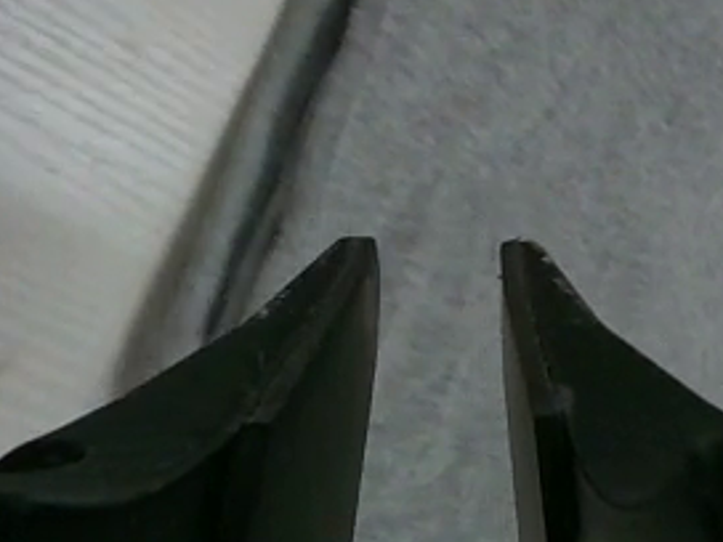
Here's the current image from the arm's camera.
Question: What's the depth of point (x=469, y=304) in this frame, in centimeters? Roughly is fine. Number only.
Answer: 26

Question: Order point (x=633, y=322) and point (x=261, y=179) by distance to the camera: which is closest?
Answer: point (x=261, y=179)

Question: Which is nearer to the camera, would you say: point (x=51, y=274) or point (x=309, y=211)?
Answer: point (x=51, y=274)

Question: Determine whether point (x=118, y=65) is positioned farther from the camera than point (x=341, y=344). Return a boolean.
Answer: True

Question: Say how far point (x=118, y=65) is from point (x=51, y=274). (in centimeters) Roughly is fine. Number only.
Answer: 4

